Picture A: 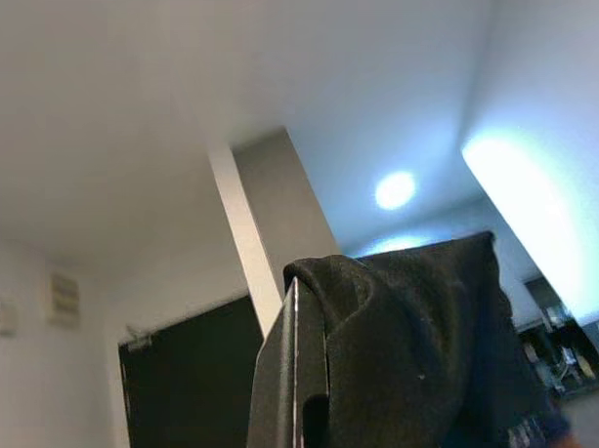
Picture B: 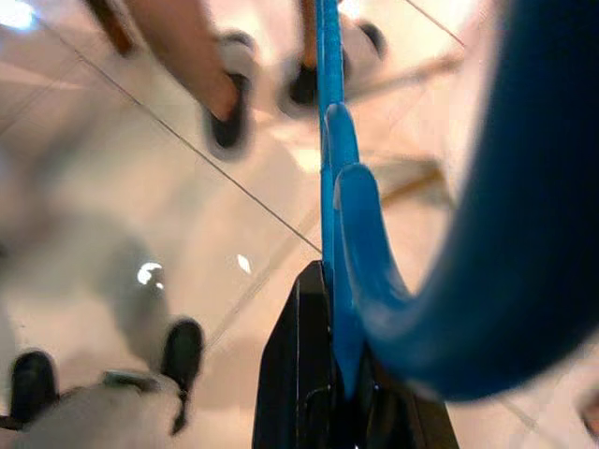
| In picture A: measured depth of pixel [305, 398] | 6.6 cm |
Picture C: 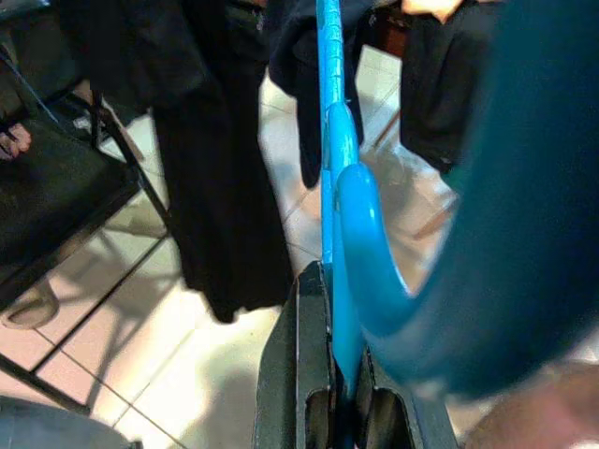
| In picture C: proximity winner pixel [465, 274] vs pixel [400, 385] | Pixel [465, 274] |
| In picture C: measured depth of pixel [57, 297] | 102.6 cm |
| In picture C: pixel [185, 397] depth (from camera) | 85.7 cm |
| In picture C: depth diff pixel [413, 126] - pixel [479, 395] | 54.2 cm |
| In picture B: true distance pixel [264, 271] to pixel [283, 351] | 66.2 cm |
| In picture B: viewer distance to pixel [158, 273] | 70.7 cm |
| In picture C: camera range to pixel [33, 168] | 80.5 cm |
